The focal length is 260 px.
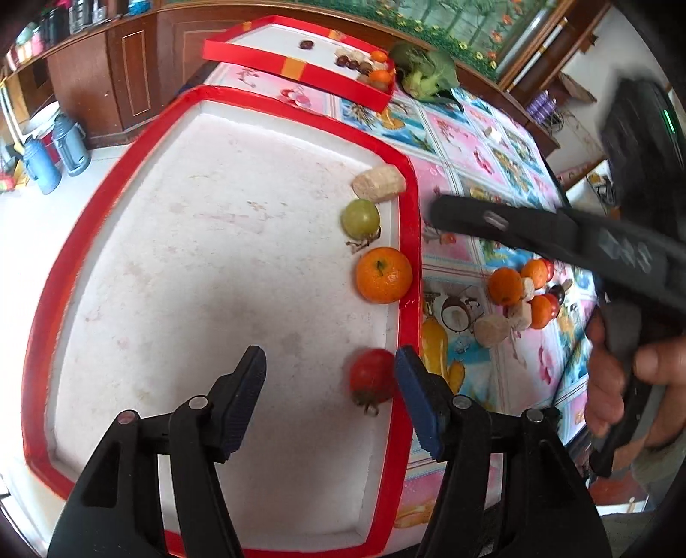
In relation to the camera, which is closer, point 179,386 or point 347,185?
point 179,386

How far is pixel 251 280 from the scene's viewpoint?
5.83 inches

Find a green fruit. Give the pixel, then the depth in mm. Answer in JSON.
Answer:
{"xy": [360, 217], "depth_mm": 170}

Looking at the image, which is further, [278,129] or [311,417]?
[278,129]

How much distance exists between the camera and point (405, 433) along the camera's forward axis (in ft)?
0.402

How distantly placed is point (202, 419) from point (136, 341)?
0.079 metres

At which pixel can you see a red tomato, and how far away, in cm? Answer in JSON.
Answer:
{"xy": [371, 379], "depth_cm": 12.8}

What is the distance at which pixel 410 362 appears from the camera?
0.099m

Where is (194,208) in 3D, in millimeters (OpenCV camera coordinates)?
(-87, -47, 151)

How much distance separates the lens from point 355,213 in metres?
0.171

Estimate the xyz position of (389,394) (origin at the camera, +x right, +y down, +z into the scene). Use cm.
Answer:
(3.2, 6.0, 12.9)

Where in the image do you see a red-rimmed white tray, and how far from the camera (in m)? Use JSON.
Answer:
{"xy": [407, 180], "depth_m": 0.206}

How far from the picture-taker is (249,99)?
6.93 inches

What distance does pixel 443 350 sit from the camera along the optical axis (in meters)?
0.180

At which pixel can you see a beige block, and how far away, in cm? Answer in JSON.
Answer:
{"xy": [380, 184], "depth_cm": 18.7}

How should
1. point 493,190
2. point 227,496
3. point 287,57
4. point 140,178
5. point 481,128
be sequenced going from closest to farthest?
1. point 227,496
2. point 140,178
3. point 287,57
4. point 493,190
5. point 481,128

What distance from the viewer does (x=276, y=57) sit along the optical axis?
229 millimetres

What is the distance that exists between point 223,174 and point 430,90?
1.223ft

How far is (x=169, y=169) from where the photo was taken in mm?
154

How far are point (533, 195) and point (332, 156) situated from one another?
16.34 inches

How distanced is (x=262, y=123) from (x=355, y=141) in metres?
0.083
